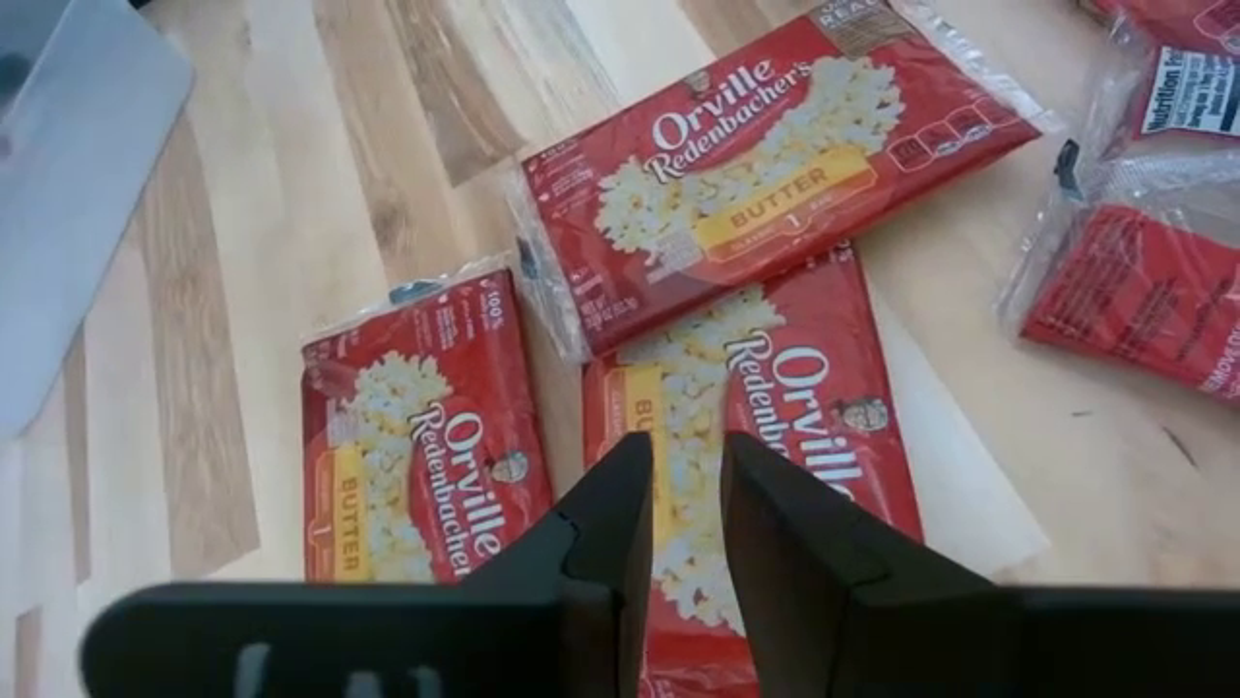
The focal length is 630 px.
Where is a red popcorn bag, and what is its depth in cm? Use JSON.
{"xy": [756, 163], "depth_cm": 22.5}
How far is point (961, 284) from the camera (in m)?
0.210
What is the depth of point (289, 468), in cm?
26.6
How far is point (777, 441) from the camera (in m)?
0.197
